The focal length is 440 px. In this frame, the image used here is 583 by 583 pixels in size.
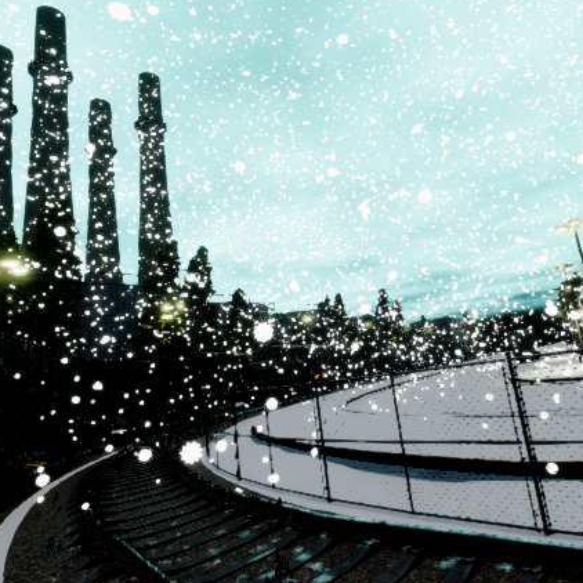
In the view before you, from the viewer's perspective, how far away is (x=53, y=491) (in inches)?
563

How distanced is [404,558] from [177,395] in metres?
29.6

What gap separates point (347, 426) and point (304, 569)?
40.3 ft

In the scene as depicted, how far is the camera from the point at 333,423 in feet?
62.0

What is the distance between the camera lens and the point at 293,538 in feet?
20.1

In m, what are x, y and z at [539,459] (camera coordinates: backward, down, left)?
(-7.74, 3.10, -4.59)

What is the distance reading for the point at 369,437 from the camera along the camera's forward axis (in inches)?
536

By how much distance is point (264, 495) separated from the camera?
9479mm

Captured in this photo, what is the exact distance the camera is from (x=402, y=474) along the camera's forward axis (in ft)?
34.2

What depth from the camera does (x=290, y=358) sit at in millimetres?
40666

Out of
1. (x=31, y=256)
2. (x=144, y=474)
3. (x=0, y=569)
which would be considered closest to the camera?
(x=0, y=569)

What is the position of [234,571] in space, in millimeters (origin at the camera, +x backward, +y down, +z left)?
(-5575, 3333, 627)

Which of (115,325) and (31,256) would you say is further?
(115,325)

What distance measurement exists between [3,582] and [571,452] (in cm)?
940

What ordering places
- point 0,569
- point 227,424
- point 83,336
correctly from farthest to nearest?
point 83,336, point 227,424, point 0,569

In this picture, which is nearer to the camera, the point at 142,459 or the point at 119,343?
the point at 142,459

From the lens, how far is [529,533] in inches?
206

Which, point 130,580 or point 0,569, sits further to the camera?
point 0,569

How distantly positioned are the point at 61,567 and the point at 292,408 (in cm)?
2636

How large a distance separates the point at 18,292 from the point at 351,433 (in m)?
26.4

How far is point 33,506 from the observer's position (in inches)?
495

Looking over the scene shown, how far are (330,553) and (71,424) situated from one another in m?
16.9

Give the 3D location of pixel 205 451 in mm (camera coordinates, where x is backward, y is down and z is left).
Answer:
(-18039, 6175, 3168)
